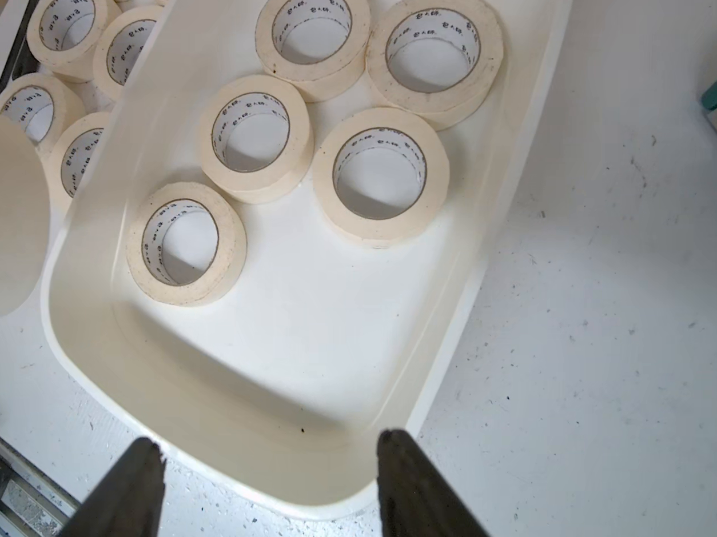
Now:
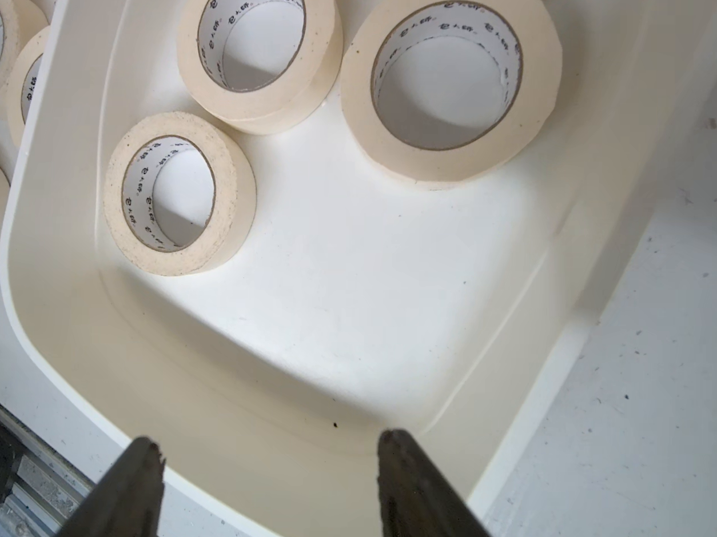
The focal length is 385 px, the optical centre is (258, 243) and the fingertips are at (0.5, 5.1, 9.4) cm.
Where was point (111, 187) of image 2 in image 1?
[133, 234]
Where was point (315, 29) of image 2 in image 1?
[296, 135]
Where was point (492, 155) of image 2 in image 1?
[410, 224]
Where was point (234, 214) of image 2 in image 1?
[232, 258]
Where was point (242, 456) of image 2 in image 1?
[230, 450]
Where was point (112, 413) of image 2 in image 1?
[127, 410]
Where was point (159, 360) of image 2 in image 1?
[159, 379]
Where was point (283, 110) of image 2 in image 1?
[271, 187]
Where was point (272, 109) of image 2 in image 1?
[263, 186]
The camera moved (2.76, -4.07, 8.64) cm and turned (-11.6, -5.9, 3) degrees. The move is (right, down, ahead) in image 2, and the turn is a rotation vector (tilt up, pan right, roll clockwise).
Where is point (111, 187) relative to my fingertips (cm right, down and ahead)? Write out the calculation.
Match in image 1: (133, 234)
Lens distortion: small
Without the rotation = (133, 234) rotated by (11.6, 5.9, -3) degrees = (171, 161)
Parallax in x = 171 - 111 = 60 px
Pixels from centre = 171 - 258 = -87 px
Depth = (focal length * move right - pixels from centre * move ahead) / parallax = (385 * 2.76 - (-87) * 8.64) / 60 = (1062.6 - (-751.68)) / 60 = 1814.28 / 60 = 30.2 cm
Right of the camera ≈ -11.6 cm
Down from the camera ≈ -4.1 cm
Offset = (right, down, depth) - fingertips = (-11.6, -4.1, 30.2) - (0.5, 5.1, 9.4) = (-12.1, -9.2, 20.8) cm
Would closing now pinch that exact spot? no
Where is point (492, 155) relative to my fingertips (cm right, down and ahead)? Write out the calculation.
Match in image 1: (410, 224)
Lens distortion: small
Without the rotation = (410, 224) rotated by (11.6, 5.9, -3) degrees = (461, 131)
Parallax in x = 461 - 492 = -31 px
Pixels from centre = 461 - 258 = 203 px
Depth = (focal length * move right - pixels from centre * move ahead) / parallax = (385 * 2.76 - 203 * 8.64) / (-31) = (1062.6 - 1753.92) / (-31) = -691.32 / (-31) = 22.3 cm
Right of the camera ≈ 13.5 cm
Down from the camera ≈ -4.8 cm
Offset = (right, down, depth) - fingertips = (13.5, -4.8, 22.3) - (0.5, 5.1, 9.4) = (13.0, -9.9, 12.9) cm
Would closing now pinch that exact spot? no
